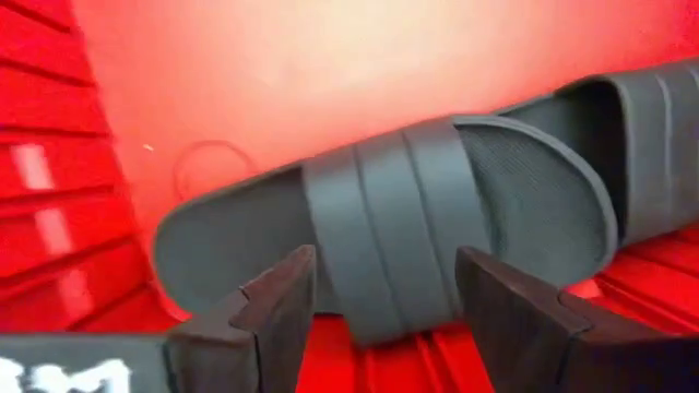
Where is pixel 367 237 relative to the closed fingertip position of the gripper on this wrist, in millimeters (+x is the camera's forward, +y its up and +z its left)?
(45, 1, 3)

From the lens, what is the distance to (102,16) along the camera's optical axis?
20.2 centimetres

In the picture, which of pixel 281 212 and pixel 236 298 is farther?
pixel 281 212

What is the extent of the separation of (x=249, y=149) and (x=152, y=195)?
0.067 metres

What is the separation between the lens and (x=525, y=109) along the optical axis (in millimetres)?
185

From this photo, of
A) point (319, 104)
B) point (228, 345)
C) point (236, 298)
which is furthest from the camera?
point (319, 104)

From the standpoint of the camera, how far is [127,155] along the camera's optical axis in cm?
21.1

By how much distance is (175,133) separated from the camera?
0.687 ft

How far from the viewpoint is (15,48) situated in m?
0.166

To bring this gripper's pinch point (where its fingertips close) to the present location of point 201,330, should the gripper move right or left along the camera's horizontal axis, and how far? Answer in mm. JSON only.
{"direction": "left", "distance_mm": 35}

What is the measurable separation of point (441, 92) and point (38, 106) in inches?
8.24

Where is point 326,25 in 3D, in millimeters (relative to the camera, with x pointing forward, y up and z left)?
(202, 99, 14)

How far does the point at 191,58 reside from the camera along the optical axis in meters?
0.205

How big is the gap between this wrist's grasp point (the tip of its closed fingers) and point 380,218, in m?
0.045

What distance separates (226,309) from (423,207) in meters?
0.103

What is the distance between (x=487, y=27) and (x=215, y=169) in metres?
0.180

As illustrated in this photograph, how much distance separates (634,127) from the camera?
0.159 metres

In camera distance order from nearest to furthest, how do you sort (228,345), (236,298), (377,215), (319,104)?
(228,345) → (236,298) → (377,215) → (319,104)

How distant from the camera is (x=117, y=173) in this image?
0.209 meters

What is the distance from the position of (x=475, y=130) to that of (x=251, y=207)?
0.396 ft

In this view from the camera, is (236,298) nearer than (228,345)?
No

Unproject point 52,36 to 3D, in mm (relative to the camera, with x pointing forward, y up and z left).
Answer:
(187, 87, 159)

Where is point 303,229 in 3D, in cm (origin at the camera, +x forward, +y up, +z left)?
(19.1, -1.7, 2.6)

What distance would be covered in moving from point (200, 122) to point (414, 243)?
0.145 metres

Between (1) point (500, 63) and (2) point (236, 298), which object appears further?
(1) point (500, 63)

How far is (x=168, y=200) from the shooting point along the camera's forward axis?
21.4 cm

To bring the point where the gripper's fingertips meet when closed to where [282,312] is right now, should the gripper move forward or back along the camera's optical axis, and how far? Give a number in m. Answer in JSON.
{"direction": "back", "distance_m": 0.038}
